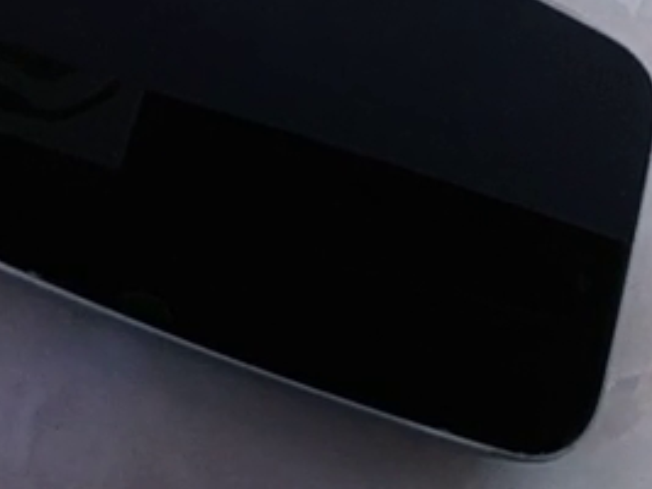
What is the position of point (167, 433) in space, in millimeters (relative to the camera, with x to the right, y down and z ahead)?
(-22, 26, 115)

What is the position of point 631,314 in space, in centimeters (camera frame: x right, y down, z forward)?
(5.0, 1.2, 13.7)

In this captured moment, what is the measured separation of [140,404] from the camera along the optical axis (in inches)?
4.51

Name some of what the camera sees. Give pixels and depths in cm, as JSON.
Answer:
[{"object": "phone", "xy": [162, 86], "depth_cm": 11.3}]

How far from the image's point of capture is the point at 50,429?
0.111 metres

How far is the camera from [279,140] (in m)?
0.116

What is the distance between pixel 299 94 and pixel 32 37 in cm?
3.7

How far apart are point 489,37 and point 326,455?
2.62 inches

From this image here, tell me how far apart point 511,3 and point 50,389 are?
0.089 metres

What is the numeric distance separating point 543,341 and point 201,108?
0.188ft

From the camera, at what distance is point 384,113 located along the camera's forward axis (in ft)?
0.394

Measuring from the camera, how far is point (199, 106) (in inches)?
4.46

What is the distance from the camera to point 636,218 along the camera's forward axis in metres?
0.128

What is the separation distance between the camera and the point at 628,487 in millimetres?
132

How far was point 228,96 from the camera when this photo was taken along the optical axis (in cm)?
11.5
